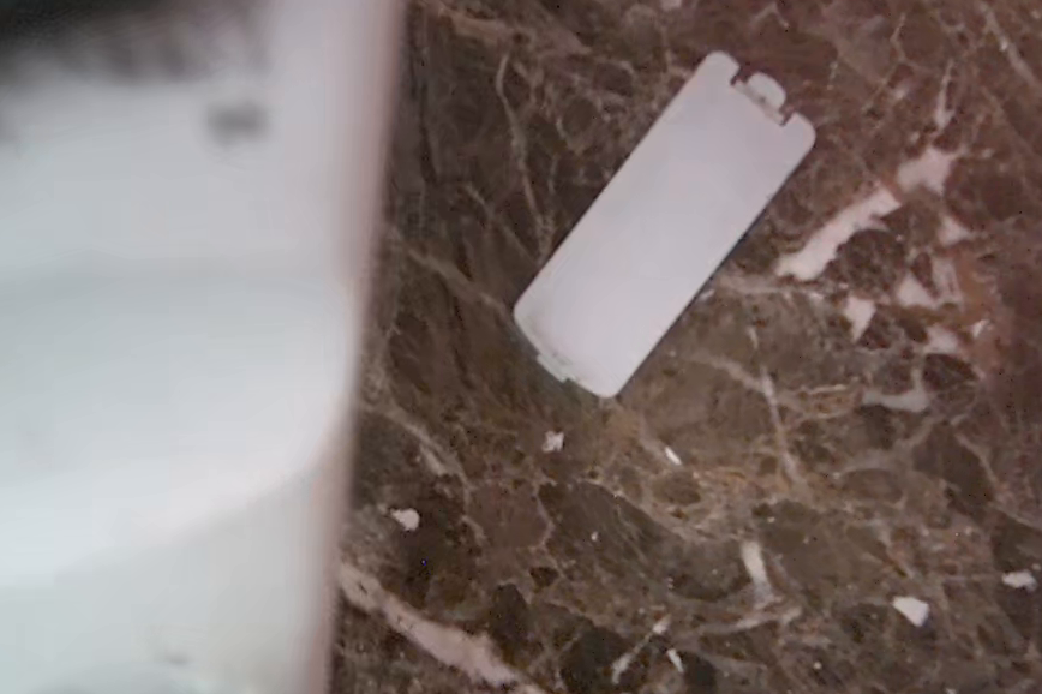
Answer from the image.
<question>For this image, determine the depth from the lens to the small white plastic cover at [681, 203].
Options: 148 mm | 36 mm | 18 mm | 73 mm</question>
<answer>148 mm</answer>
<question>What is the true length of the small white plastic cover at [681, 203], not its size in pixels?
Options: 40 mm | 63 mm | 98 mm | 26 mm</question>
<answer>63 mm</answer>
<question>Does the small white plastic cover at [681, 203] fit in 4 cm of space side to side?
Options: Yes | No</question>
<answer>Yes</answer>
